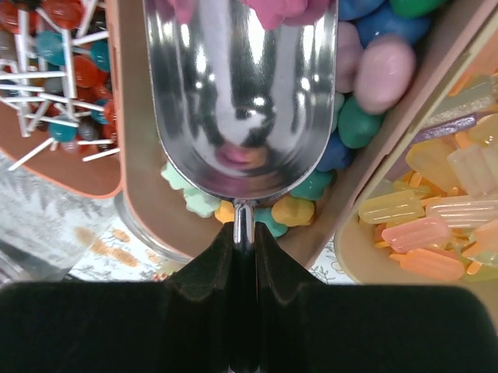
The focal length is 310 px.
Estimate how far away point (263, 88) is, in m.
0.10
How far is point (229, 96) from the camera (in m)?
0.11
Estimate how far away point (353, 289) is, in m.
0.03
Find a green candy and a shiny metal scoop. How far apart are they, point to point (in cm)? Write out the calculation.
Green candy: pixel (359, 126), depth ≈ 11.0 cm
Shiny metal scoop: pixel (243, 92), depth ≈ 10.5 cm
Gap in the image plane ≈ 4.3 cm
Depth gap = 11.0 - 10.5 = 0.5 cm
Straight-line distance = sqrt(gap in the image plane^2 + depth gap^2) = sqrt(4.3^2 + 0.5^2) = 4.3 cm
